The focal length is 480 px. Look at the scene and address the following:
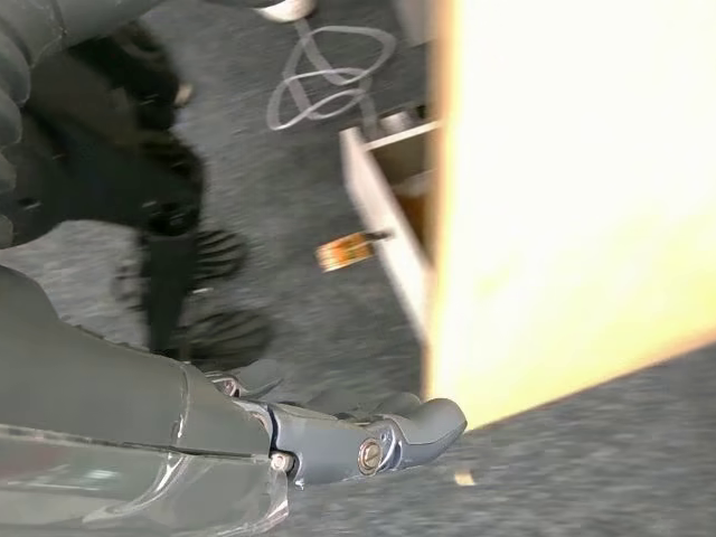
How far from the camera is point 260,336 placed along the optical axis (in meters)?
0.84

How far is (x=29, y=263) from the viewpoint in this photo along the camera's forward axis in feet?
3.23

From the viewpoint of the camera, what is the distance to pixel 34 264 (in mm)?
984

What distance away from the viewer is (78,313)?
2.984 feet

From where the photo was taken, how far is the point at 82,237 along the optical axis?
1007 millimetres

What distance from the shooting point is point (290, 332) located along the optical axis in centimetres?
84.0

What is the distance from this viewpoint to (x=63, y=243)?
1005mm
